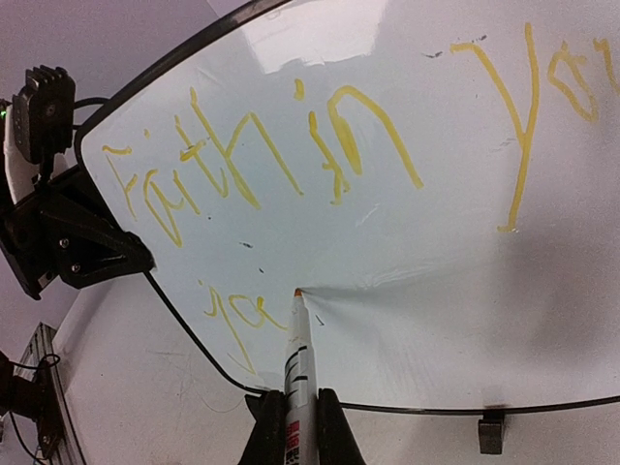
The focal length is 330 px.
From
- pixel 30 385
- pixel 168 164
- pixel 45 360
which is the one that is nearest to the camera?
pixel 168 164

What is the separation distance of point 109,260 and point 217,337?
8.6 cm

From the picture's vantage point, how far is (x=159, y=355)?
340mm

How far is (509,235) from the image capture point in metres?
0.10

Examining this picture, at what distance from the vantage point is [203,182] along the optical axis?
0.13 m

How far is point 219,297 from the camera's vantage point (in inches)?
6.88

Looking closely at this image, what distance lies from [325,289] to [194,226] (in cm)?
6.7

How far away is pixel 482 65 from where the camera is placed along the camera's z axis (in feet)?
0.24

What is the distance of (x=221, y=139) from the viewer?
11.8 cm

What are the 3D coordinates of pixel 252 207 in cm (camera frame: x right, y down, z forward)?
(-2.0, -1.0, 13.2)

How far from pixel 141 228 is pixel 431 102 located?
15.3 centimetres

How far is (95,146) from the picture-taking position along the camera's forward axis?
0.15 meters

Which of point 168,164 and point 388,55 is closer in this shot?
point 388,55

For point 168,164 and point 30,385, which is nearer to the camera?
point 168,164

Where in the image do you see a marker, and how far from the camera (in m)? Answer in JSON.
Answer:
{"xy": [294, 363], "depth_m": 0.105}

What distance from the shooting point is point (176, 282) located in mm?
182

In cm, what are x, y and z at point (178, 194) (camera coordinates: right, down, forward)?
(-5.6, -1.8, 14.2)

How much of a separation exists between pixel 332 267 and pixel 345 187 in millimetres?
37
